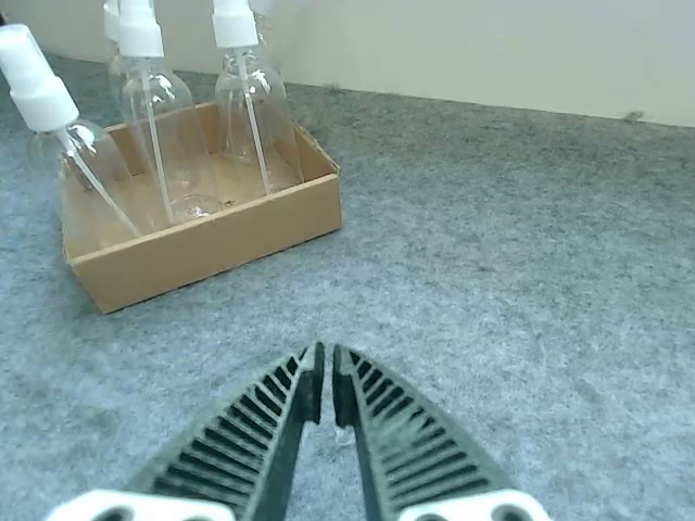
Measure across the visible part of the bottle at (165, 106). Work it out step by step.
Real size: about 4.1 cm
Endpoints: (127, 123), (191, 96)
Apparent size = sqrt((191 - 127)^2 + (123 - 96)^2) = 69 px
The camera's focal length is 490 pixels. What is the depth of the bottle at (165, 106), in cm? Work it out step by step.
Depth = focal length * real size / apparent size = 490 * 4.1 / 69 = 29.1 cm
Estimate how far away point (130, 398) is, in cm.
23.4
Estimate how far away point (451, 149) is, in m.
0.381
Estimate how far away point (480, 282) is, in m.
0.274
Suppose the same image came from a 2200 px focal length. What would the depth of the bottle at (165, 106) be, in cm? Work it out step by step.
Depth = focal length * real size / apparent size = 2200 * 4.1 / 69 = 130.7 cm
